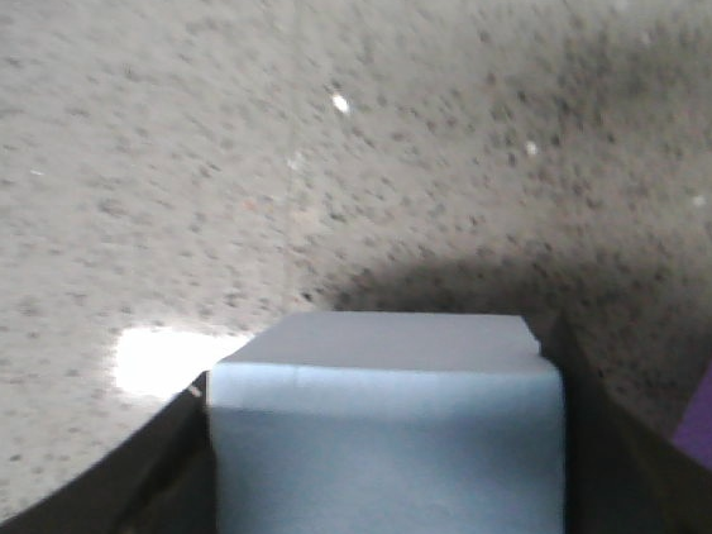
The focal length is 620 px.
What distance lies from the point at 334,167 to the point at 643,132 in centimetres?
8.4

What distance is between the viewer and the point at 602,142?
167 millimetres

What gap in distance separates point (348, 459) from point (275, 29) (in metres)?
0.130

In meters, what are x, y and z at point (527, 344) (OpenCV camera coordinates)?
(0.031, 0.014, 0.113)

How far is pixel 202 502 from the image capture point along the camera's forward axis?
0.320 ft

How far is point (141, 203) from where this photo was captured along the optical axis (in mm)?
186

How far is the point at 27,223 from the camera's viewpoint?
0.191m

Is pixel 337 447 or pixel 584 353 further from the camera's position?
pixel 584 353

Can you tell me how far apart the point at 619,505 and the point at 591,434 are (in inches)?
0.44

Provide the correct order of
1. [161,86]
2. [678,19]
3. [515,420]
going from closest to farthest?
[515,420], [678,19], [161,86]

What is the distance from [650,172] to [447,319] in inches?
2.88

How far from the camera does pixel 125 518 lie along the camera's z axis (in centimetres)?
7.2

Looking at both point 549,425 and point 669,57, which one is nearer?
point 549,425

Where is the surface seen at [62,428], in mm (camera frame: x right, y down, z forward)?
(-87, 48, 191)

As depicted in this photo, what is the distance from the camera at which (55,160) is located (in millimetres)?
189

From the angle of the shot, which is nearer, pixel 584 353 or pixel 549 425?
pixel 549 425

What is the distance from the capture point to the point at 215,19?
181mm

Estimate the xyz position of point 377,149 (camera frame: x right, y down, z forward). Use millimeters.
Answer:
(6, -33, 175)

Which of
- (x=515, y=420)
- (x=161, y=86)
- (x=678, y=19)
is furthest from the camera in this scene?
(x=161, y=86)

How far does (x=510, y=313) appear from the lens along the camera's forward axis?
0.172 m

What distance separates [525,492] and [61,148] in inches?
6.42

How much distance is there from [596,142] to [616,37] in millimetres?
29

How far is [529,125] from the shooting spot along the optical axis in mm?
169
